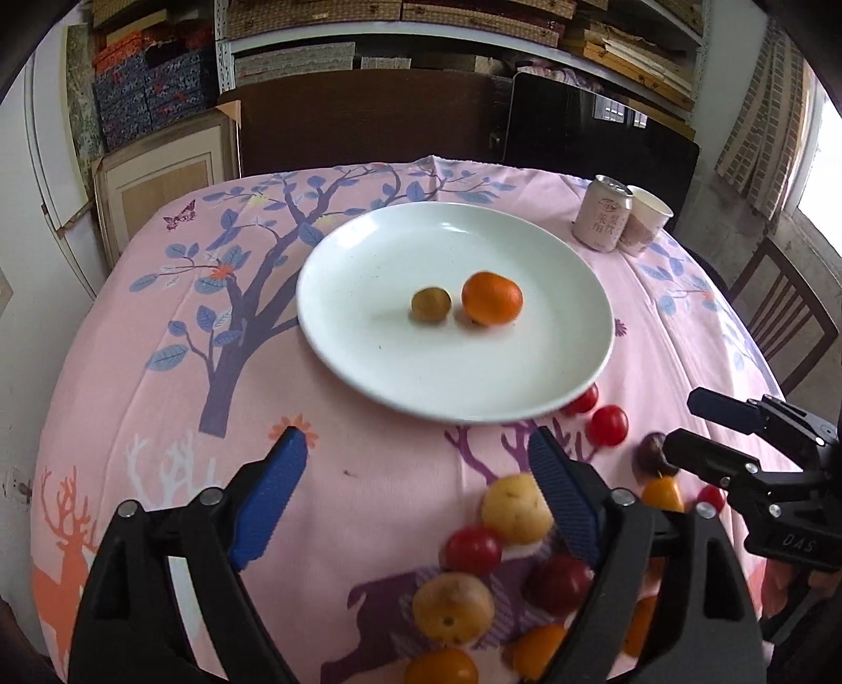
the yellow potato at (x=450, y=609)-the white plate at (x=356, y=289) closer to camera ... The yellow potato.
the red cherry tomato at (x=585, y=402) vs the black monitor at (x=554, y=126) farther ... The black monitor.
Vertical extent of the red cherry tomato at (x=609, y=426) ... 2 cm.
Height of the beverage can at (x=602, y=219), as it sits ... 8 cm.
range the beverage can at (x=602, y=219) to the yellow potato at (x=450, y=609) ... 41 cm.
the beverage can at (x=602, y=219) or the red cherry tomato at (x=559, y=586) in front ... The red cherry tomato.
